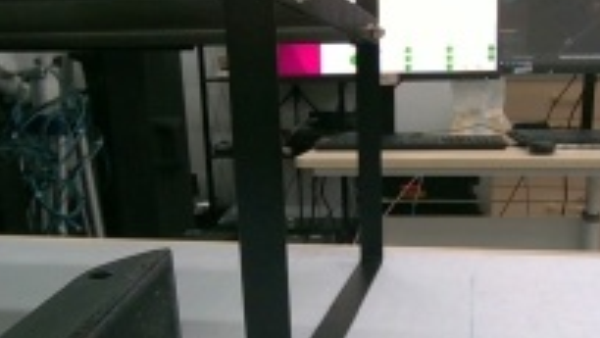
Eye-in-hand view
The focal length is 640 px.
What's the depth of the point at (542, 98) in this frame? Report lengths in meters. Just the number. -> 2.08
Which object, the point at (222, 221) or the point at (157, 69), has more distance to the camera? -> point at (222, 221)
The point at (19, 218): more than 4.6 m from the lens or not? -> No
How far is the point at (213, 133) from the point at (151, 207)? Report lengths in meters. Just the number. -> 1.03
